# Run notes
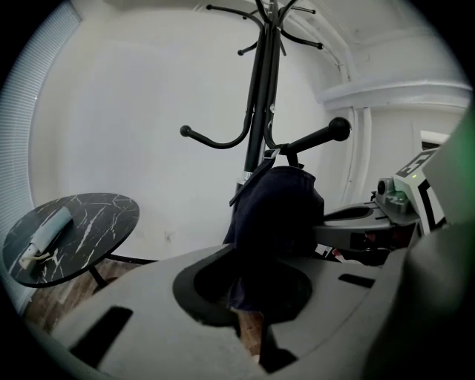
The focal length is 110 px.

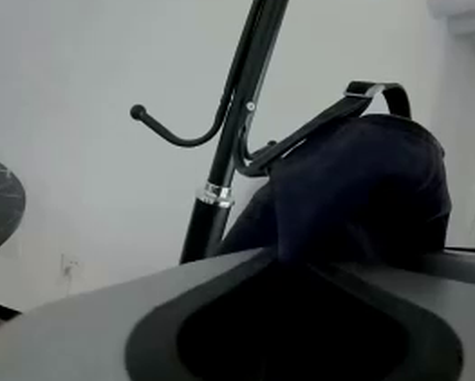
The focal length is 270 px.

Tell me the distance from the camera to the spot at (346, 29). Looks like 96.6 cm.
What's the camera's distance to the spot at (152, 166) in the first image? Depth: 64.4 cm.
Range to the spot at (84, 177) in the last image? Its depth is about 92.2 cm.
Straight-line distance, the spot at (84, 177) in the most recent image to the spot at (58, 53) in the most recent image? Somewhere around 42.7 cm.
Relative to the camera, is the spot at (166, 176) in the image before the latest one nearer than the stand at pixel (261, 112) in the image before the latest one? no
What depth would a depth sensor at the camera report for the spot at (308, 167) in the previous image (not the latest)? 112.8 cm from the camera.
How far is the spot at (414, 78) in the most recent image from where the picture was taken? The depth is 114.3 cm.
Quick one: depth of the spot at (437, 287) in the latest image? Roughly 6.7 cm.
